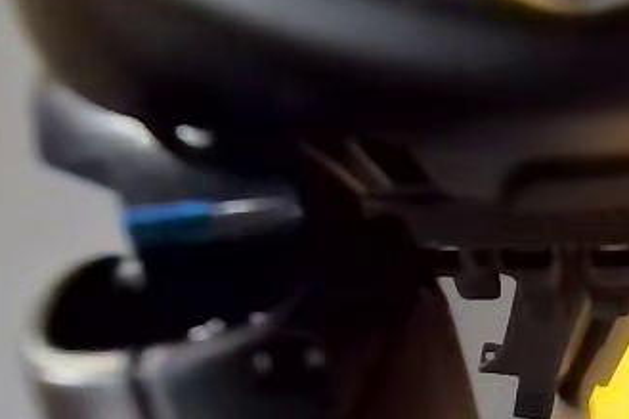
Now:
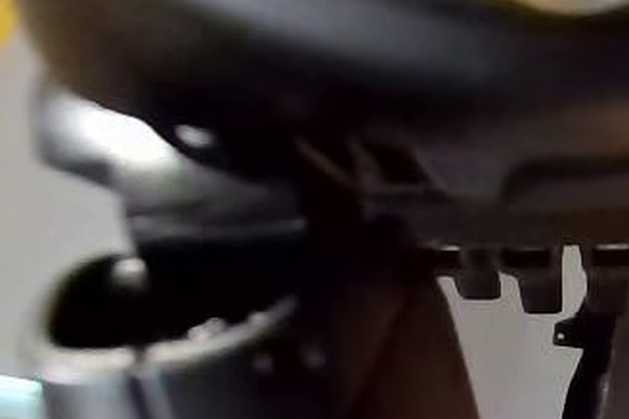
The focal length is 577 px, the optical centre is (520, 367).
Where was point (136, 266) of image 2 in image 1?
on the gripper
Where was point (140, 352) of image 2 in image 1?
on the gripper
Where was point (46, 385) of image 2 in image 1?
on the gripper
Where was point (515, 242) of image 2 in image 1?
on the gripper
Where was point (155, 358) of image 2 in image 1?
on the gripper
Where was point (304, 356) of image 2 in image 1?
on the gripper
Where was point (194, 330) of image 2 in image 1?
on the gripper
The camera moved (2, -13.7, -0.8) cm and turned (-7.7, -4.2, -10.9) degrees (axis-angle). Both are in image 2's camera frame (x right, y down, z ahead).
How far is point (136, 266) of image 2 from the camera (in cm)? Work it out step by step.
Match in image 1: it moves with the camera, so can't triangulate
Estimated depth ≈ 5.4 cm
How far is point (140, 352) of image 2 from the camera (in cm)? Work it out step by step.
Match in image 1: it moves with the camera, so can't triangulate
Estimated depth ≈ 4.2 cm
